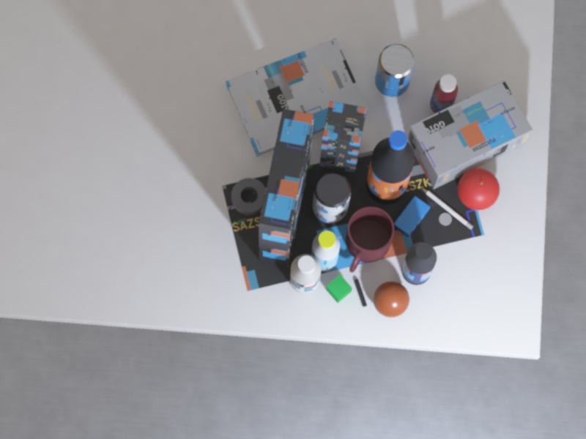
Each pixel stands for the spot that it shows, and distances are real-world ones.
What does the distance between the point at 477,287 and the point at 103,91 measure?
0.796 metres

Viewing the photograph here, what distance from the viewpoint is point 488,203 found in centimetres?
314.5

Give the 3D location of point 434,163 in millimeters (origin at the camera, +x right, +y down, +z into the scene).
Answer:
(257, -102, 3123)

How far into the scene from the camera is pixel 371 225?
3.182 metres

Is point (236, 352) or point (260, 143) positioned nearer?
point (260, 143)

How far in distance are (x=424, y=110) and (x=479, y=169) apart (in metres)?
0.172

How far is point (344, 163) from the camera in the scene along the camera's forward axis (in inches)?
124.27

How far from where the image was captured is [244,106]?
322.0 centimetres

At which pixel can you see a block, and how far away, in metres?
(338,288), 3.122 metres

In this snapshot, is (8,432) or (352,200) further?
(8,432)

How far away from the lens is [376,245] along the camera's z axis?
10.408 feet

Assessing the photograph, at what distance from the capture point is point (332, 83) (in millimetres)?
3234

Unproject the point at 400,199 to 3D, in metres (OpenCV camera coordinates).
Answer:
(0.200, -0.038, 3.196)

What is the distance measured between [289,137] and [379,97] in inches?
14.79

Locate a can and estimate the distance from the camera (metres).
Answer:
(394, 70), 3.133 metres

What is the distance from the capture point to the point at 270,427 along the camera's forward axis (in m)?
3.811

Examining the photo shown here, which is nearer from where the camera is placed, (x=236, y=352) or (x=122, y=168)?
(x=122, y=168)

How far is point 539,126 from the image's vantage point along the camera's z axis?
3.239m

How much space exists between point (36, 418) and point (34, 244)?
0.758m
